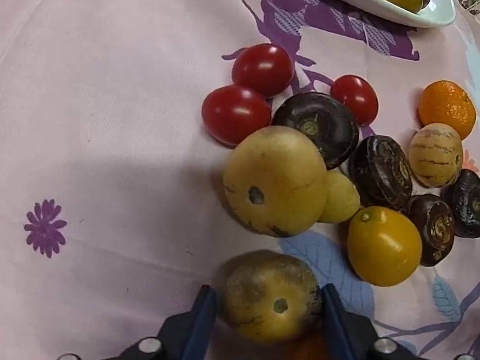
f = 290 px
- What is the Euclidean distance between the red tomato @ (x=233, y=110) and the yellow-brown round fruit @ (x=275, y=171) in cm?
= 3.9
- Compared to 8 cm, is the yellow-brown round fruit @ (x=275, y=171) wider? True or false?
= false
